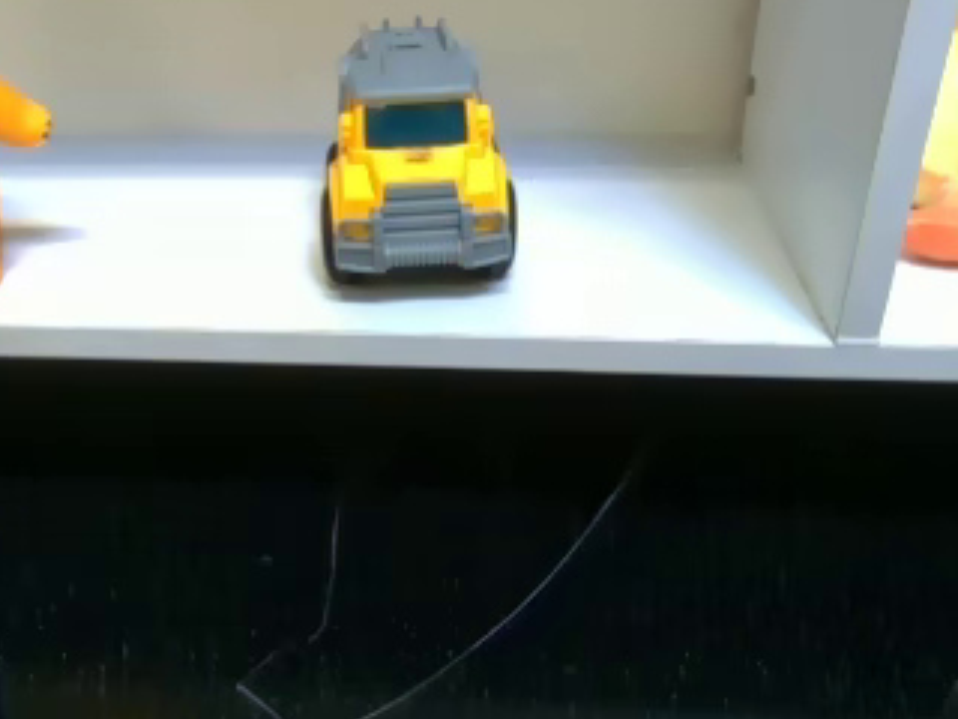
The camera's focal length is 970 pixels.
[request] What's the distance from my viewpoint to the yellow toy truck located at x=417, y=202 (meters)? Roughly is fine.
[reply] 0.30 m
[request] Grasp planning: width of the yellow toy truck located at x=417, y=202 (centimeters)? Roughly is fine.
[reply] 5 cm
